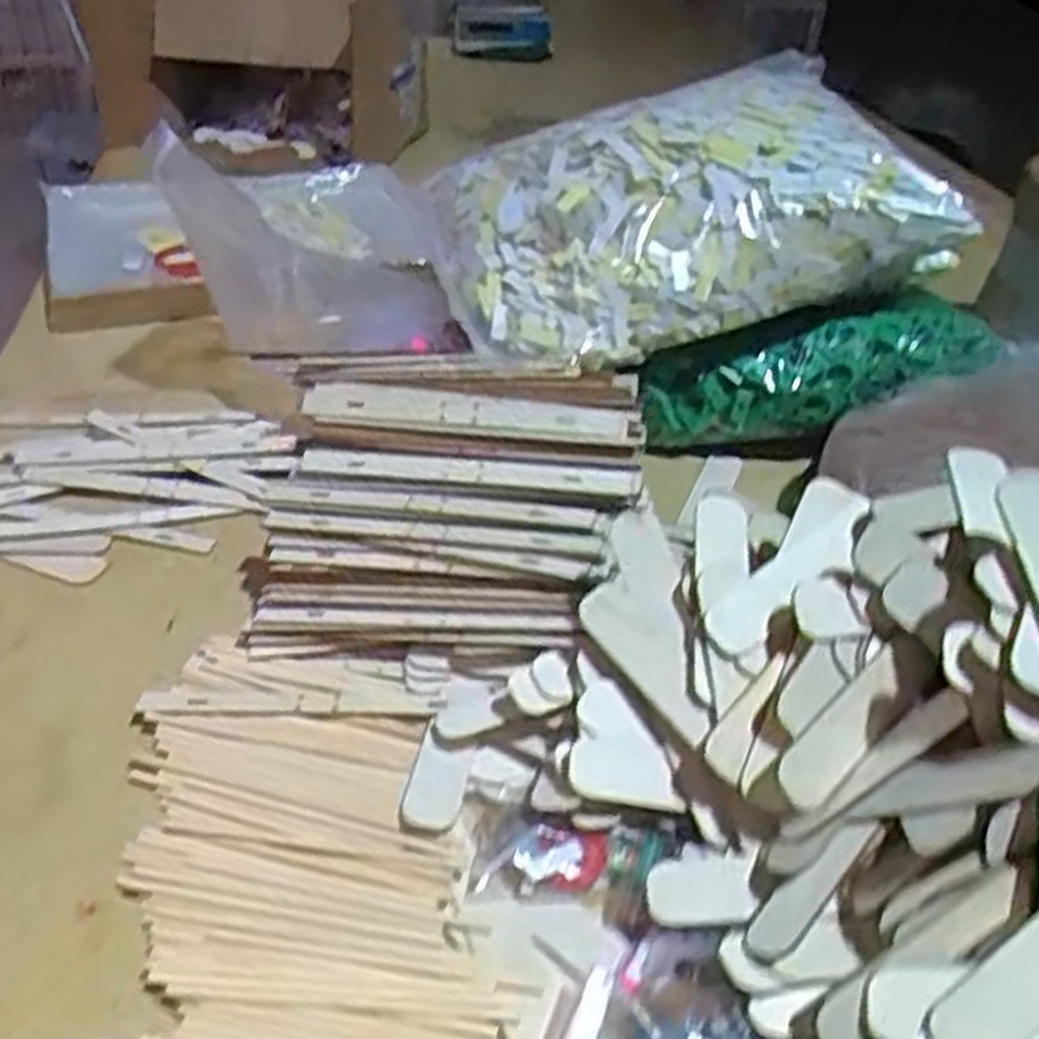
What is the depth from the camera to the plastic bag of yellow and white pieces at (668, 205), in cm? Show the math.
Edge pixels: (473, 346), (961, 194)
Real size parallel to the image plane ~ 38.6 cm
Apparent size = sqrt((961 - 473)**2 + (346 - 194)**2) = 511 px
Focal length ~ 990 px
Depth = focal length * real size / apparent size = 990 * 38.6 / 511 = 74.8 cm
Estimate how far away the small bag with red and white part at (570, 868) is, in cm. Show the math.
Edge pixels: (474, 881), (648, 928)
Real size parallel to the image plane ~ 8.6 cm
Apparent size = sqrt((648 - 474)**2 + (928 - 881)**2) = 180 px
Depth = focal length * real size / apparent size = 990 * 8.6 / 180 = 47.3 cm
